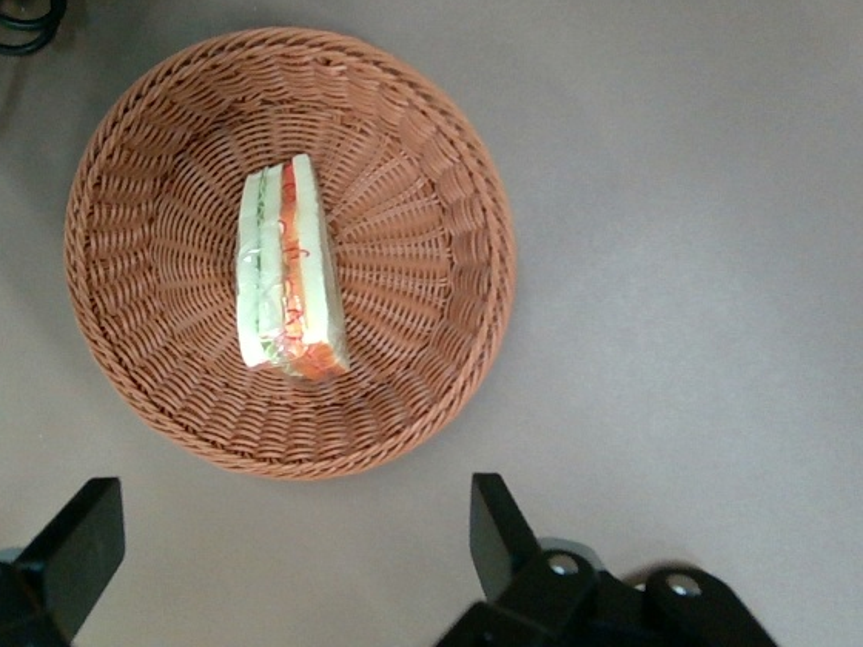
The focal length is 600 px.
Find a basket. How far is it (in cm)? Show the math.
Position in the image: (251, 99)
Edges: (289, 28), (289, 478)
Apparent span = 478 − 28 = 450 px
True span ≈ 29.0 cm
Distance from the camera = focal length × true span ÷ apparent span = 600 × 29.0 ÷ 450 = 38.7 cm
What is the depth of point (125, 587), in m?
0.507
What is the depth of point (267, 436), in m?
0.425
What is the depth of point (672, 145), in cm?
39.0
